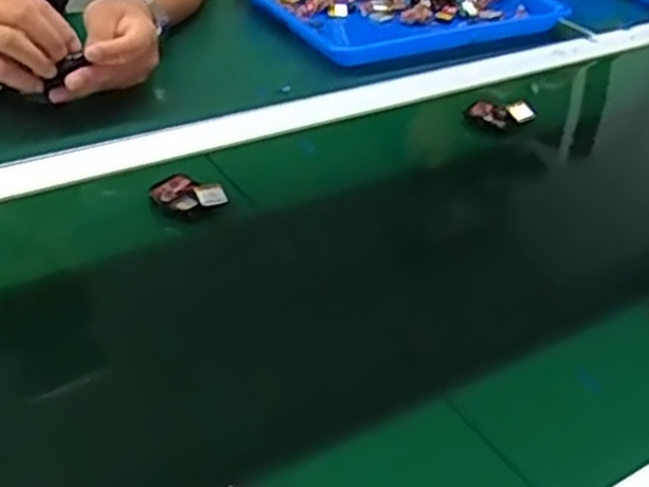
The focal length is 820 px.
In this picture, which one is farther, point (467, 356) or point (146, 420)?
point (467, 356)

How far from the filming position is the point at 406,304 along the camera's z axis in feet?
8.000

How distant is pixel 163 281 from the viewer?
0.913 meters

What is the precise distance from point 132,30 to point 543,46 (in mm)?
464

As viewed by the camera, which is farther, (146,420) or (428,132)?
(428,132)

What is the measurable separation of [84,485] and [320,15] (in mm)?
581

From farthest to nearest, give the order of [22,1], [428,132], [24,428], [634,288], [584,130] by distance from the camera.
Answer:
[584,130] → [634,288] → [428,132] → [24,428] → [22,1]

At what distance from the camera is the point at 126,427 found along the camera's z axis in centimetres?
91.2

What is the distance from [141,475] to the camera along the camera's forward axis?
90.8cm

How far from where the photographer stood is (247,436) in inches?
36.12

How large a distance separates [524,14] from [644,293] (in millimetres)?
1201

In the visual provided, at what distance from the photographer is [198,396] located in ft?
3.017

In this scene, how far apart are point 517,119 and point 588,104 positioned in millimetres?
1478

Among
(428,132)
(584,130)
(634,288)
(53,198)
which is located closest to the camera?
(53,198)

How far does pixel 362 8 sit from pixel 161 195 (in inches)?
17.67

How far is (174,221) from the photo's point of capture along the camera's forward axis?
0.590m

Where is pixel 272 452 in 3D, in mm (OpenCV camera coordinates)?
(-58, 233, 916)

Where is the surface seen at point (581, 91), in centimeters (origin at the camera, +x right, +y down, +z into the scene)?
(65.5, -38.7, 207.0)

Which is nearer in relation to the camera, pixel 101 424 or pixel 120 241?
pixel 120 241

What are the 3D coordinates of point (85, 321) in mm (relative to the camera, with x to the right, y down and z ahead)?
(-266, 86, 908)

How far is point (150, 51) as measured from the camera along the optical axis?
0.709 meters

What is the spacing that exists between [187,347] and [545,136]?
1.573 meters

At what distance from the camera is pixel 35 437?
2.920ft
